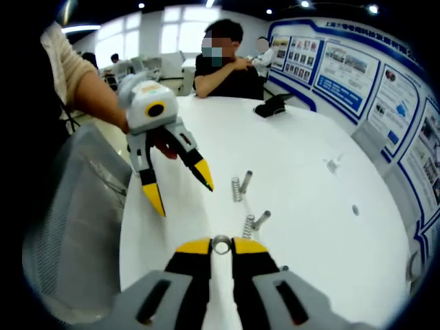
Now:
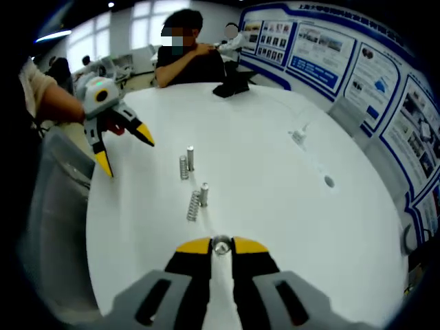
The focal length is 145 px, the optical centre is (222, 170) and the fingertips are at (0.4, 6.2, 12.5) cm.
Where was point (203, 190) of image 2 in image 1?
[265, 217]
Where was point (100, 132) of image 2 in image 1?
[148, 152]
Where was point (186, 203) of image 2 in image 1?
[238, 224]
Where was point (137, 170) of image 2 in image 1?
[182, 194]
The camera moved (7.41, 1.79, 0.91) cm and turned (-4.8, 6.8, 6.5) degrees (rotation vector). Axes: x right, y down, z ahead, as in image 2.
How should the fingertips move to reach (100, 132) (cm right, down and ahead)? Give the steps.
Match in image 1: (148, 152)
Lens distortion: too large to triangulate
Depth by eye: about 18.7 cm
Right of the camera: about -22.1 cm
Down from the camera: about -6.9 cm
Offset = (right, down, depth) - fingertips = (-22.1, -6.9, 18.7) - (0.4, 6.2, 12.5) = (-22.5, -13.1, 6.2) cm
If I closed now, would that point be between the fingertips? no
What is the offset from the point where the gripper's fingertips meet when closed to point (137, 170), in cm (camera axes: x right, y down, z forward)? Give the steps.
Match in image 1: (182, 194)
Lens distortion: too large to triangulate
Depth by eye: about 27.1 cm
Right of the camera: about -18.2 cm
Down from the camera: about 0.0 cm
Offset = (right, down, depth) - fingertips = (-18.2, 0.0, 27.1) - (0.4, 6.2, 12.5) = (-18.6, -6.2, 14.6) cm
If I closed now, would that point be between the fingertips? no
